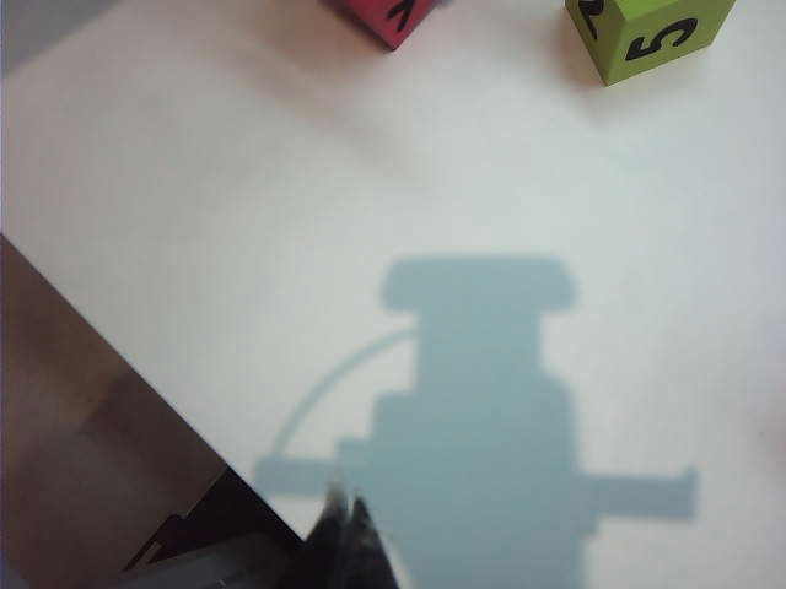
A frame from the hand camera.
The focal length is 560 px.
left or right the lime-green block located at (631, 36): Right
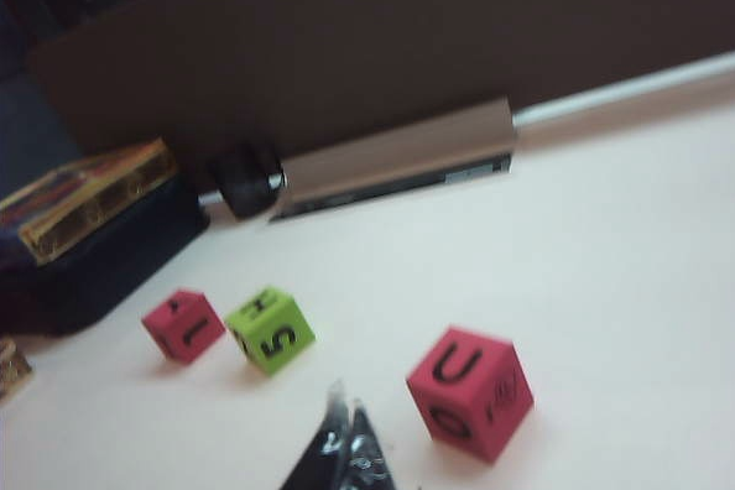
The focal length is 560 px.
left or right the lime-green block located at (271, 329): Left
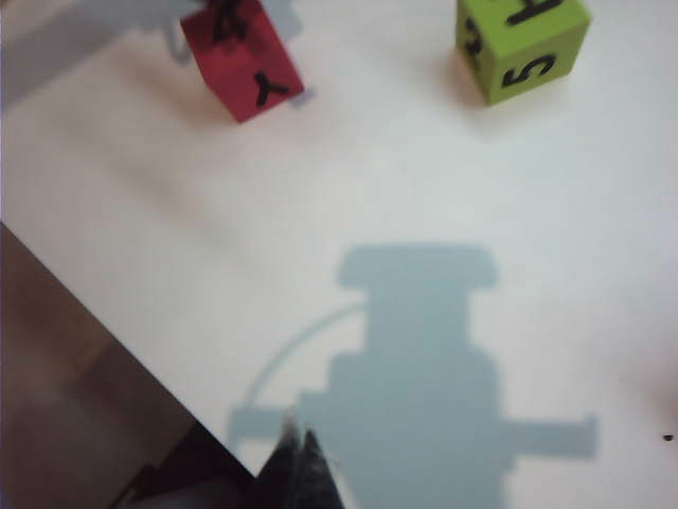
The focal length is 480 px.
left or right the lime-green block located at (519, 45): Right
